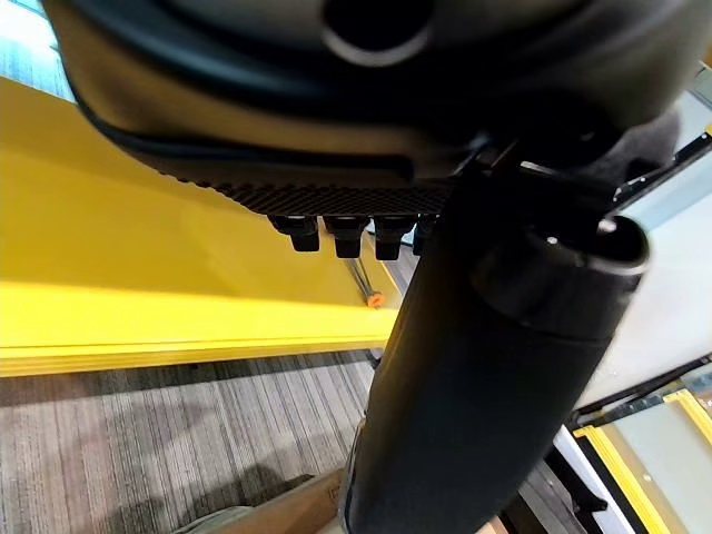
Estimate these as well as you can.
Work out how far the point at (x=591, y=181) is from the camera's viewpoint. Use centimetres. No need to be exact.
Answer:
Maybe 6 cm.
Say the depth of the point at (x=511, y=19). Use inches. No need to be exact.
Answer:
2 in or so.
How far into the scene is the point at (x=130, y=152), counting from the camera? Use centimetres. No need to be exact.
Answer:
6 cm from the camera.
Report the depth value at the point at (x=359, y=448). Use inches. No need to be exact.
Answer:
About 4 in from the camera.
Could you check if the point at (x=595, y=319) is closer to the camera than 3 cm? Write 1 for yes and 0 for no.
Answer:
0
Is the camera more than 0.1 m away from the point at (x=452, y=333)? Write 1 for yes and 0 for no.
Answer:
0
